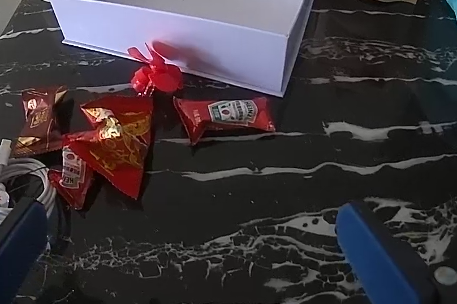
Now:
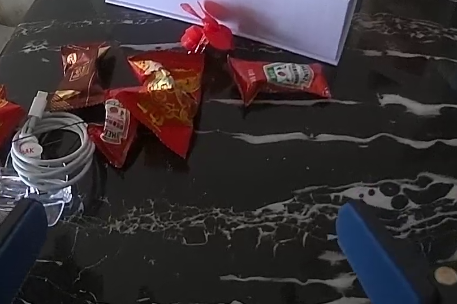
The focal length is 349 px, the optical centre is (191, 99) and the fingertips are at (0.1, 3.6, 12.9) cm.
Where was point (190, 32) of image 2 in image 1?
[139, 75]
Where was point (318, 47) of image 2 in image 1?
[263, 81]
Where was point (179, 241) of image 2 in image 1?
[135, 275]
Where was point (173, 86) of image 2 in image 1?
[121, 134]
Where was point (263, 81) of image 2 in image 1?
[207, 121]
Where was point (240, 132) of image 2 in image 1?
[188, 171]
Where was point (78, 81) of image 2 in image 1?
[39, 127]
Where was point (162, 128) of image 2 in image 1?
[114, 172]
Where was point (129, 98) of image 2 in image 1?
[82, 146]
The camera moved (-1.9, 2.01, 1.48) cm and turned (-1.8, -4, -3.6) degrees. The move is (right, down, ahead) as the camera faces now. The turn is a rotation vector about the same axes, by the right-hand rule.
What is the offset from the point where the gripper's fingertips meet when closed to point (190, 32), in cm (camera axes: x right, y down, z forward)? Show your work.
Same point in image 1: (139, 75)
Lens distortion: small
Without the rotation = (139, 75) rotated by (1.8, 4, 3.6) degrees = (166, 62)
Disparity in y = 62 - 32 = 30 px
Pixels from centre = 62 - 99 = -37 px
Depth = (focal length * move down - pixels from centre * move ahead) / disparity = (349 * 2.01 - (-37) * 1.48) / 30 = (701.49 - (-54.76)) / 30 = 756.25 / 30 = 25.2 cm
Right of the camera = (x - centre x) * depth / focal length = (190 - 191) * 25.2 / 349 = -0.1 cm
Down from the camera = (y - centre y) * depth / focal length = (32 - 99) * 25.2 / 349 = -4.8 cm
From the fingertips = (right, down, depth) - fingertips = (-0.1, -4.8, 25.2) - (0.1, 3.6, 12.9) = (-0.2, -8.4, 12.3) cm
If I closed now, would that point be between the fingertips? no
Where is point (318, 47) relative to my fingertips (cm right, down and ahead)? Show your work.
Same point in image 1: (263, 81)
Lens distortion: too large to triangulate
Estimated depth: about 23.9 cm
Right of the camera: about 9.3 cm
Down from the camera: about -3.7 cm
From the fingertips = (right, down, depth) - fingertips = (9.3, -3.7, 23.9) - (0.1, 3.6, 12.9) = (9.2, -7.3, 11.0) cm
If I closed now, would that point be between the fingertips? no
